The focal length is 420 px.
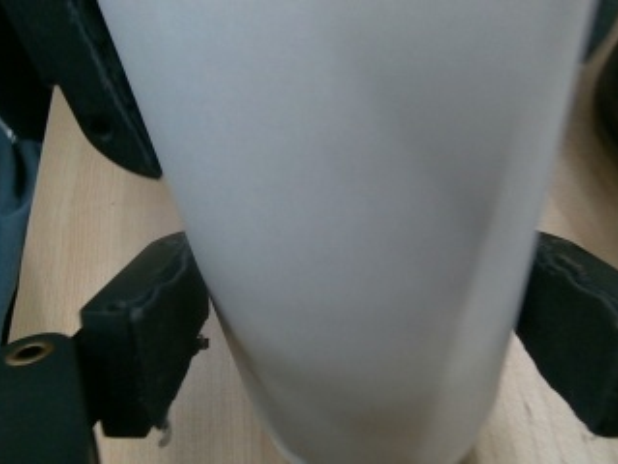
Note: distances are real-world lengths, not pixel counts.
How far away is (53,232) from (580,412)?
0.226m

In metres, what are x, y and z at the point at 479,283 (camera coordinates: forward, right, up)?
(0.064, 0.026, -0.008)

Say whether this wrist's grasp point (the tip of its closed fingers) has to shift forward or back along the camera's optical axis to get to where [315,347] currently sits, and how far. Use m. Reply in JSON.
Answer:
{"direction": "back", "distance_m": 0.042}

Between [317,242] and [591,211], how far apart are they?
0.495 feet

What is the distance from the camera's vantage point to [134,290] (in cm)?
7.0

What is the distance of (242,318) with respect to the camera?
0.245 feet

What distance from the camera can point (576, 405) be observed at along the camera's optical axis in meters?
0.072

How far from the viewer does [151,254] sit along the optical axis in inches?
3.34

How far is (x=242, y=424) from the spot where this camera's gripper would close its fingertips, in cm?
8.5

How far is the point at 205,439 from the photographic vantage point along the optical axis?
6.07 inches

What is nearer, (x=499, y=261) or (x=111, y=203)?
(x=499, y=261)

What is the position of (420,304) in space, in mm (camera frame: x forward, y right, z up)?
(64, 17, -11)

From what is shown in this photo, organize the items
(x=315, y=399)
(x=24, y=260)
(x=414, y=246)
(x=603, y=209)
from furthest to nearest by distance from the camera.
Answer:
1. (x=24, y=260)
2. (x=603, y=209)
3. (x=315, y=399)
4. (x=414, y=246)

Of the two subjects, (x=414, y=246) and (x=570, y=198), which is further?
(x=570, y=198)

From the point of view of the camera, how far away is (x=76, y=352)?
2.49 inches

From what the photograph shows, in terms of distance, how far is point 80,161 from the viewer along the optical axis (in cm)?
22.9

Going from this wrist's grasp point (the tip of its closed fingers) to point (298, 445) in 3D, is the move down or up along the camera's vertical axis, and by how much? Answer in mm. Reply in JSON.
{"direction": "down", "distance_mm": 41}

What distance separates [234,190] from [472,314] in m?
0.043

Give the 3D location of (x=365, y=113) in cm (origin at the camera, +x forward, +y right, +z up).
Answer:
(4.7, 0.6, 1.3)

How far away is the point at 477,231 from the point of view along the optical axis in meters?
0.058

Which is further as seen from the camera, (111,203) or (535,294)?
(111,203)

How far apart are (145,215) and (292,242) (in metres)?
0.164

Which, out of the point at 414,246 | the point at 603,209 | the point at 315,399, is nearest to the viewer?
the point at 414,246

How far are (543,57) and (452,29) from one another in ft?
0.042

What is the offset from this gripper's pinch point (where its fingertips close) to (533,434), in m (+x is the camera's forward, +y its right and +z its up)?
(0.022, 0.061, -0.059)

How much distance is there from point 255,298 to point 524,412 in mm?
116

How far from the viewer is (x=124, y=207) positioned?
0.209 metres
